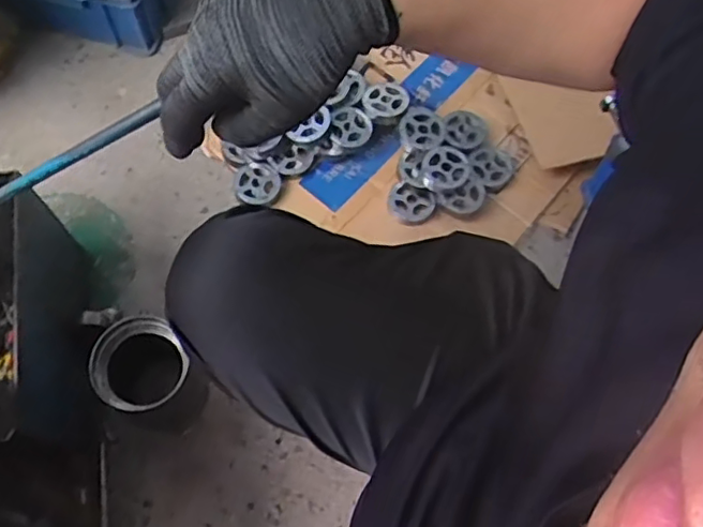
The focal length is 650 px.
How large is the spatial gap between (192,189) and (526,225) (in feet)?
1.875

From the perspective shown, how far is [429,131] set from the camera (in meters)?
1.115

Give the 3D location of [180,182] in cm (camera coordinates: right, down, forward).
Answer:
(-28.5, -13.5, 107.8)

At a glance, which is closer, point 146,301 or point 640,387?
point 640,387

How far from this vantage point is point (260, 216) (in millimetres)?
526

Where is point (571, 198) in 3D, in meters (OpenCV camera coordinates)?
(0.384, -0.113, 1.127)

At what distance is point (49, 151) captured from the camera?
1178 millimetres

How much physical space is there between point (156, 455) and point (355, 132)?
60.1cm

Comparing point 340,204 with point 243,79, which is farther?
point 340,204

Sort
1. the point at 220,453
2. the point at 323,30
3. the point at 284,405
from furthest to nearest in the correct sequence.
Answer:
the point at 220,453 → the point at 284,405 → the point at 323,30

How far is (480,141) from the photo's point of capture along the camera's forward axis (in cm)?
114.3

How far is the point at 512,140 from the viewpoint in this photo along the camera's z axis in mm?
1172

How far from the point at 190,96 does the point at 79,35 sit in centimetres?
95.9

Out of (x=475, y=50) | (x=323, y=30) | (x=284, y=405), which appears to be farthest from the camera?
(x=284, y=405)

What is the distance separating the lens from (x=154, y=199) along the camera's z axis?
1.085m

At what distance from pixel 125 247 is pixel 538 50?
813mm

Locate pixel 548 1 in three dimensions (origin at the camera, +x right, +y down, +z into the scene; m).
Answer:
(0.122, -0.163, 0.402)

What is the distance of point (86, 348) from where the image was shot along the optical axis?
2.886ft

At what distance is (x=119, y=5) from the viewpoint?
1075 mm

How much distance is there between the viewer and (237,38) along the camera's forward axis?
1.205ft

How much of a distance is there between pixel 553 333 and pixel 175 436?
2.369ft

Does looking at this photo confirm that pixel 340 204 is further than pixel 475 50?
Yes

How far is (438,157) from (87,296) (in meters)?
0.596
